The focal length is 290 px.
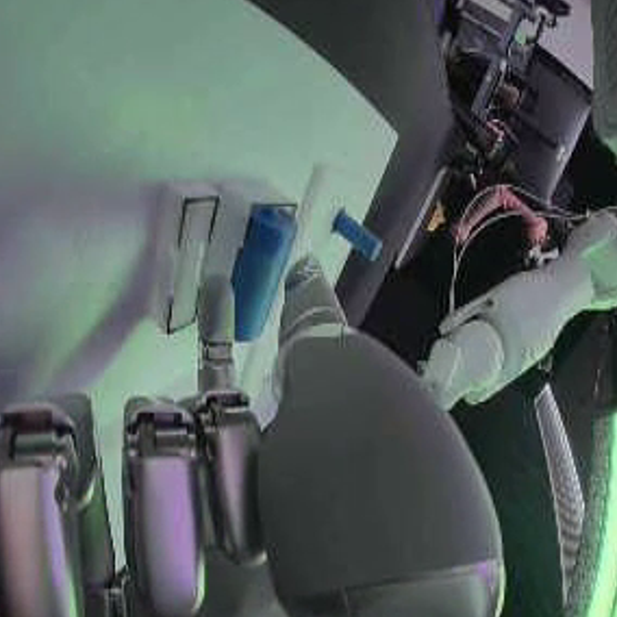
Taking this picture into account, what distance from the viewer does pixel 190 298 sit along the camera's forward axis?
131 mm

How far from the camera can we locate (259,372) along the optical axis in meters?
0.29

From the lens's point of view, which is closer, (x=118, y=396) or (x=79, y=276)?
(x=79, y=276)

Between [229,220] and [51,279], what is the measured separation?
75mm

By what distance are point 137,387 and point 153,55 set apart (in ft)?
0.42

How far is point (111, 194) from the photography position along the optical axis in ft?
0.28

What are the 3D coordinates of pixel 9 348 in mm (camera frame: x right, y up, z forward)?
(-103, -6, 67)

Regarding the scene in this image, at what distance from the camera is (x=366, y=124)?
23.0cm

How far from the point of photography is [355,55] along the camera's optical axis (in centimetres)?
17.0

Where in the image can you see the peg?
(261, 268)

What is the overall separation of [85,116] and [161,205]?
44 mm

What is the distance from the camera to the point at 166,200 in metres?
0.11

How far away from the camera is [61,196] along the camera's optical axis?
2.74 inches

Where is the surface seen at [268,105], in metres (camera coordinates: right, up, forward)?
(-0.017, 0.081, 0.133)

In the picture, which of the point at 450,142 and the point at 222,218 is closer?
the point at 222,218

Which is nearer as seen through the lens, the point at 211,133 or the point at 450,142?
the point at 211,133

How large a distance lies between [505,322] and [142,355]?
0.44 meters

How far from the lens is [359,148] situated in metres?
0.24
